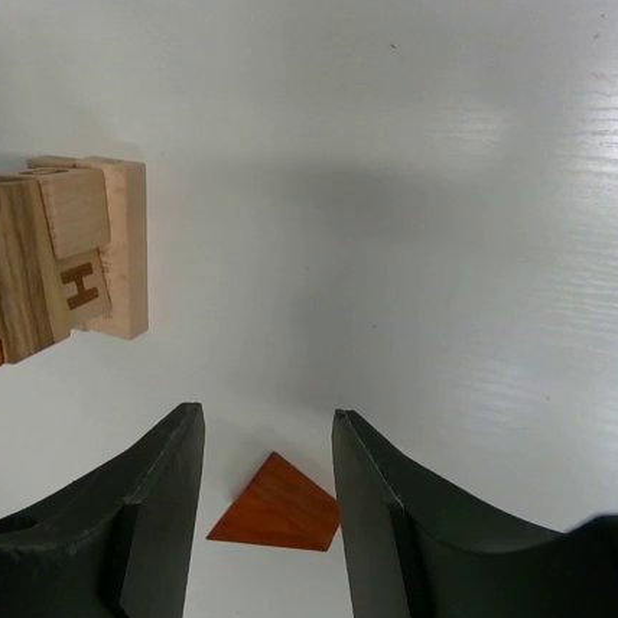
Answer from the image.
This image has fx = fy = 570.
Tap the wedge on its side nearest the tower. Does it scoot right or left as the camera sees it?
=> right
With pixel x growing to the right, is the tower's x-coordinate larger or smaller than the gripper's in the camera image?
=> smaller
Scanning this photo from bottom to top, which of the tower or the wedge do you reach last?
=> the tower
